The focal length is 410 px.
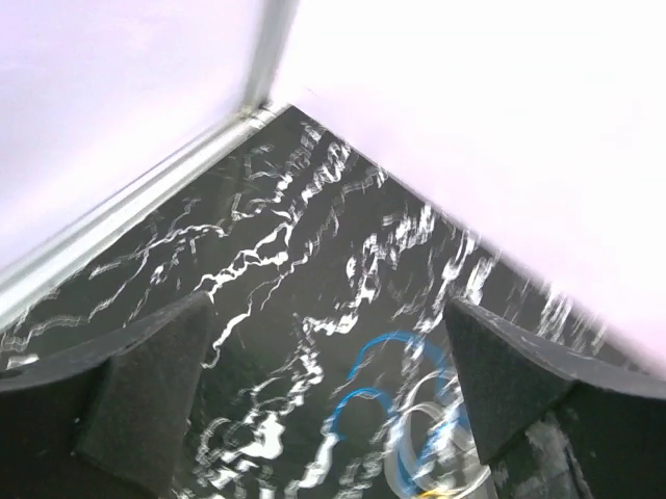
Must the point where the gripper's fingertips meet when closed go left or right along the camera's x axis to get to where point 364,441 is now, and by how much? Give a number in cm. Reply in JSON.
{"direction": "right", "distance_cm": 3.2}

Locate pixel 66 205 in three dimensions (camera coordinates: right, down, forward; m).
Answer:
(-0.270, -0.048, 0.404)

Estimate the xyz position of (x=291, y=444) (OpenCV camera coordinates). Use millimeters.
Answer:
(-39, 176, 370)

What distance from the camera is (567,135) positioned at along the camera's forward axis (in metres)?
0.466

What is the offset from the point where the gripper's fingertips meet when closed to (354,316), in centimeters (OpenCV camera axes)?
(2.5, 5.3, 31.7)

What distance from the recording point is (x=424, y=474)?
401 mm

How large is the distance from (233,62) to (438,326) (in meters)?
0.427

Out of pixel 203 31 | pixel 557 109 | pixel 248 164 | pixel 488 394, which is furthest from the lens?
pixel 248 164

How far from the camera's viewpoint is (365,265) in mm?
511

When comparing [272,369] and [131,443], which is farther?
[272,369]

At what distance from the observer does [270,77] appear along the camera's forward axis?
597mm

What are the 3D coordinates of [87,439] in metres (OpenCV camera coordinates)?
(-0.045, 0.034, 0.073)

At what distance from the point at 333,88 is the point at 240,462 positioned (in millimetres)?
477

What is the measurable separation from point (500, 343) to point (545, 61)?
1.433 feet

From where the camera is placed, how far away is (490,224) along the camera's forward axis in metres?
0.597

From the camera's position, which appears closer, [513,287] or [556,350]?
[556,350]

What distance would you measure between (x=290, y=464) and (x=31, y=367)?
329 millimetres

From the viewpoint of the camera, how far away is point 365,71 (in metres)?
0.531

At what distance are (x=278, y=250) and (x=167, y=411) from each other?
36.9 centimetres

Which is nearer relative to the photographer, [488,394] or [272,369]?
[488,394]

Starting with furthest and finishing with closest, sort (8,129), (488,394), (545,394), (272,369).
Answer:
(272,369) > (8,129) > (488,394) > (545,394)

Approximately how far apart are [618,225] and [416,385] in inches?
12.96

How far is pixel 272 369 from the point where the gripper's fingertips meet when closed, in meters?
0.275

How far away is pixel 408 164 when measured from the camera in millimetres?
596

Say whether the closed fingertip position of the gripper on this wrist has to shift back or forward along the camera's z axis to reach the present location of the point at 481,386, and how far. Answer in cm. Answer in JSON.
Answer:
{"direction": "back", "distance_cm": 3.4}

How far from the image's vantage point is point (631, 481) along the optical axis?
0.063 metres

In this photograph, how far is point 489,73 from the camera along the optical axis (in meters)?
0.462
